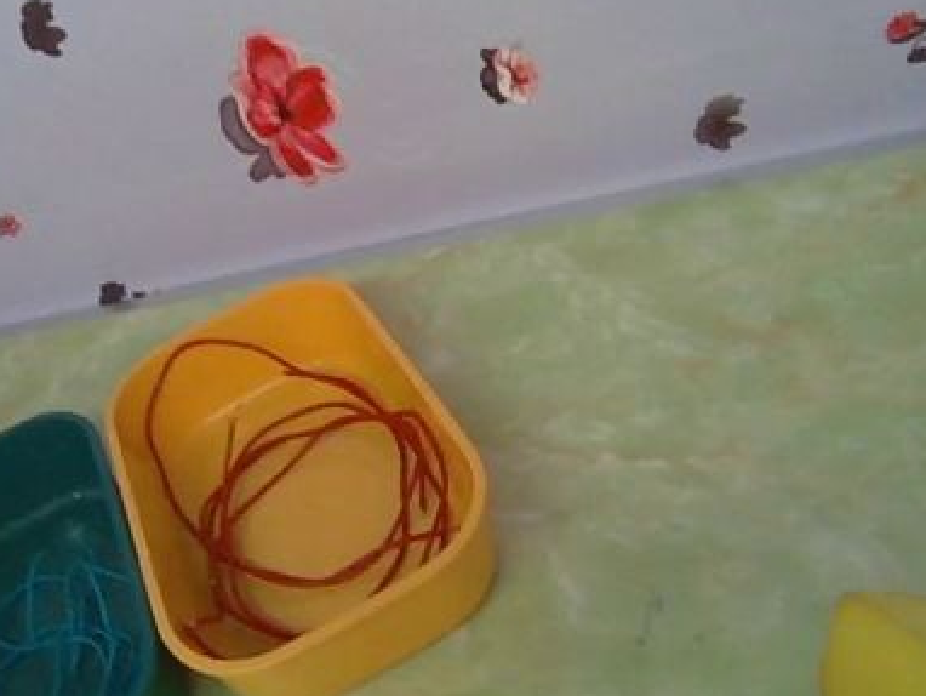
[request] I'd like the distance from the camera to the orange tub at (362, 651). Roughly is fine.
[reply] 41 cm
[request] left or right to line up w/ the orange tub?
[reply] right
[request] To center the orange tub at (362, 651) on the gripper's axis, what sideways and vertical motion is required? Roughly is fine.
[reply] right by 1 cm, down by 24 cm
